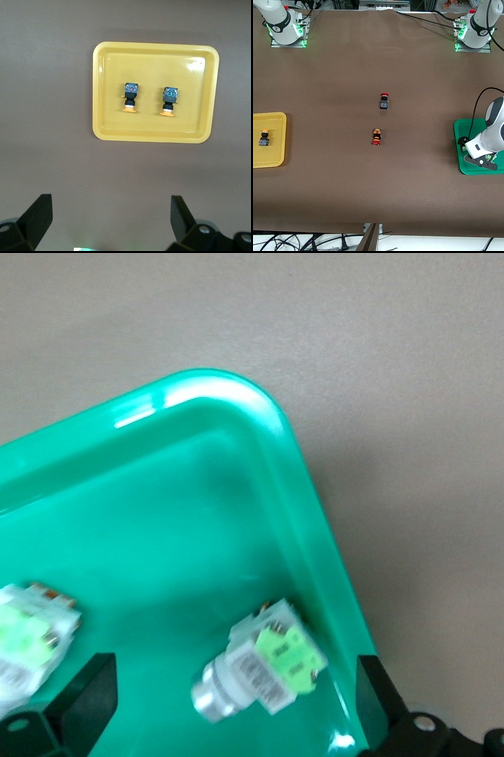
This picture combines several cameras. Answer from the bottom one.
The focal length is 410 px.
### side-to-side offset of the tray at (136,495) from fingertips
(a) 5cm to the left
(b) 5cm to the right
a

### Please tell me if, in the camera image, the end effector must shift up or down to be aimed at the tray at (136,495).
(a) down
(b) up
b

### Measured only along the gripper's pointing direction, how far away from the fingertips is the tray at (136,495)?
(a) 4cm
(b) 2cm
a

